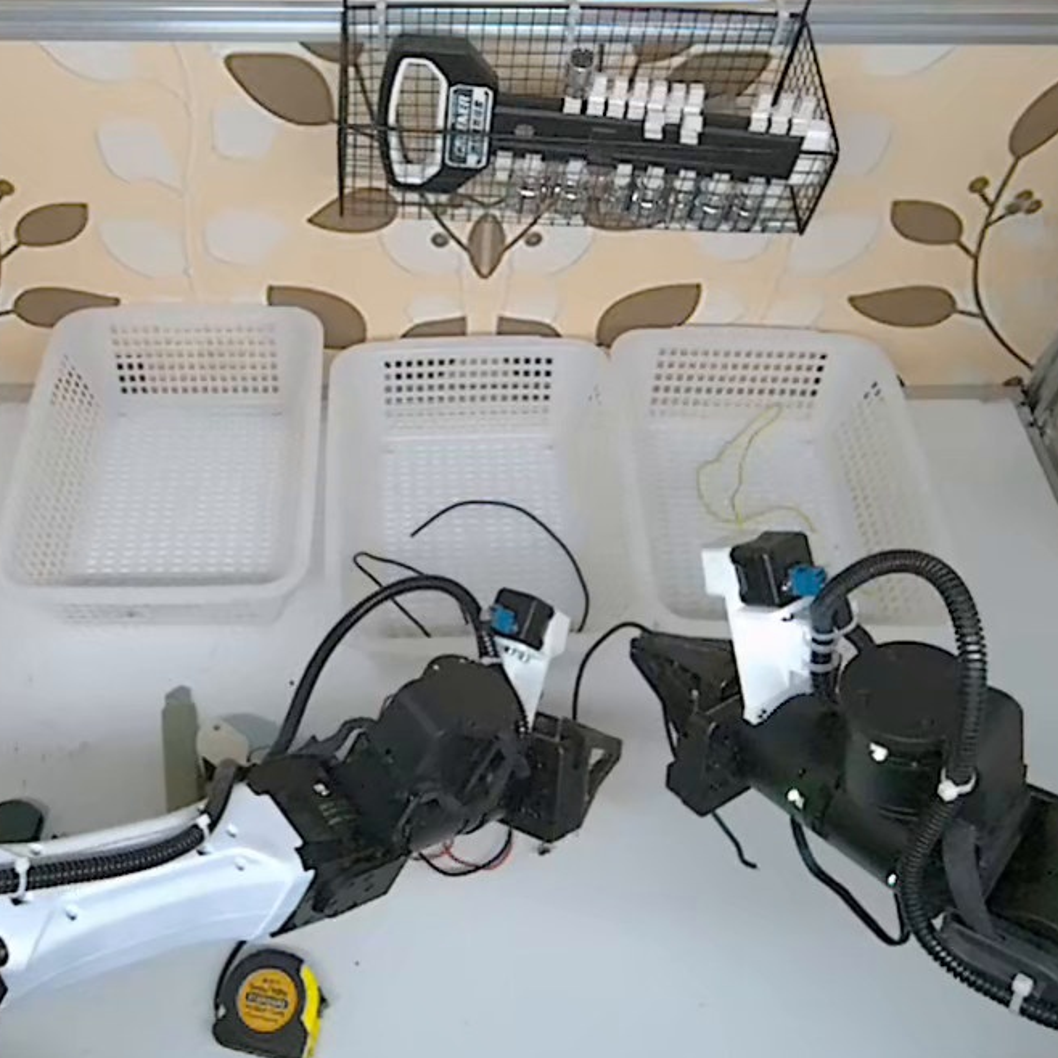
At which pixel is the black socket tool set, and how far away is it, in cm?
(446, 121), 85.6 cm
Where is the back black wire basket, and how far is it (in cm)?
(479, 90), 83.4 cm
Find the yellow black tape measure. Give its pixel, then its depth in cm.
(270, 1005), 81.3 cm
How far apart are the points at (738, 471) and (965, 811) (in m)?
0.649
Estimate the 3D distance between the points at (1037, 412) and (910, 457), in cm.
29.2
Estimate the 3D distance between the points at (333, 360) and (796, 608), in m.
0.637
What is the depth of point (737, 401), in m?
1.162
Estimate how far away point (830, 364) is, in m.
1.140
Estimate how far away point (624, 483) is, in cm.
101.8
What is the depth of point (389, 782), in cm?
63.2
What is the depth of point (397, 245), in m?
1.121
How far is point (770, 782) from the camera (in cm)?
58.2
